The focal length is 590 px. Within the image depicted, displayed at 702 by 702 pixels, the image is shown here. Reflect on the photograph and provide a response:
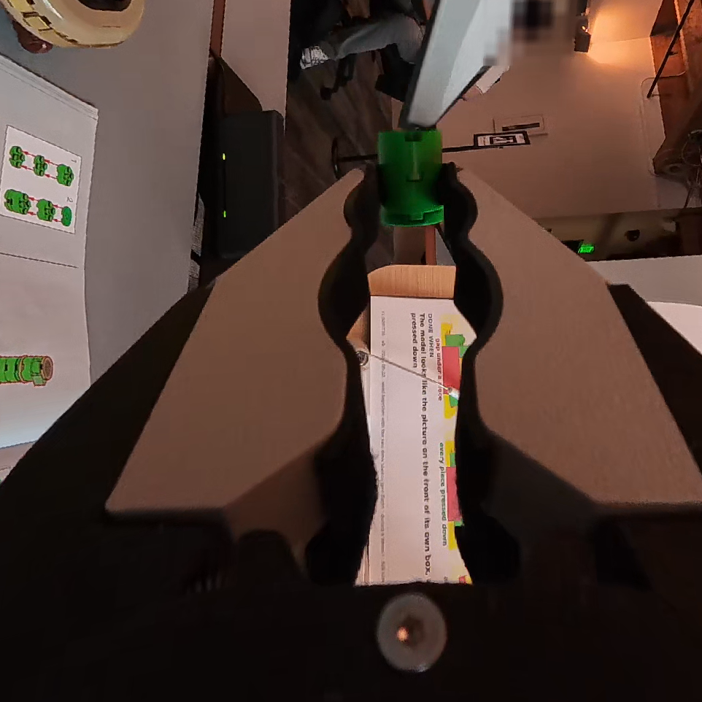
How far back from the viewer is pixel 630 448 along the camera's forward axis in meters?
0.070

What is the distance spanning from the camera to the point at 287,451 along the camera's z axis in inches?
2.96

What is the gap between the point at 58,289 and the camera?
13.74 inches

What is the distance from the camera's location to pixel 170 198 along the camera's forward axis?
45.0 centimetres

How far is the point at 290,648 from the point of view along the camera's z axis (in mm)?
57

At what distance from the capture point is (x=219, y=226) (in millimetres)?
514
